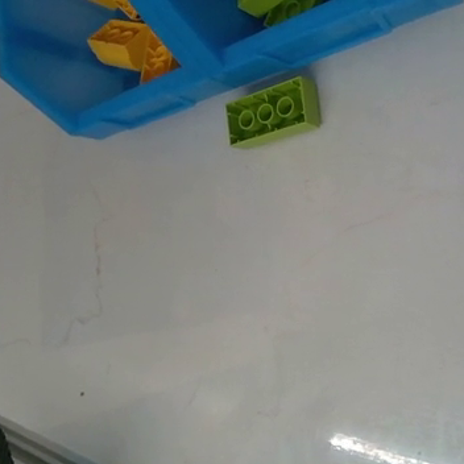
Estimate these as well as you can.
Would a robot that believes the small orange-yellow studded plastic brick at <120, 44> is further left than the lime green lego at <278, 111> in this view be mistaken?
No
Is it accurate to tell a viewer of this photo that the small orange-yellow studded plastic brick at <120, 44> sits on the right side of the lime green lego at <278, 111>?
No
